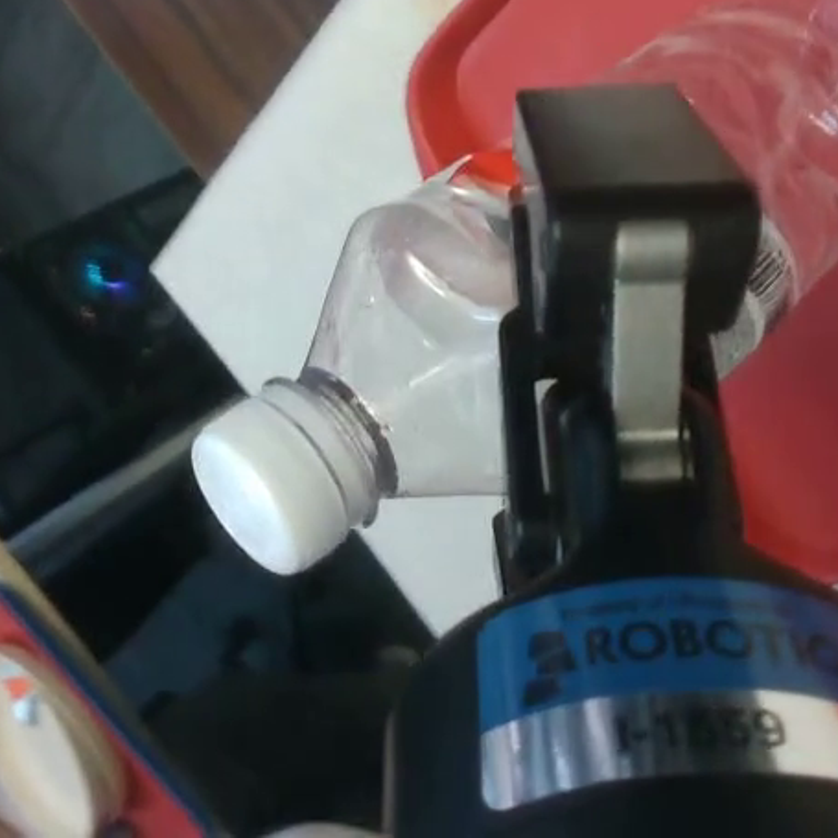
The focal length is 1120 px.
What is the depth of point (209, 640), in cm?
240.6
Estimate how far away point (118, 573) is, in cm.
189.6
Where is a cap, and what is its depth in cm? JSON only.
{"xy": [273, 479], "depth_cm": 26.5}
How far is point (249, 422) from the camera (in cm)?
27.2
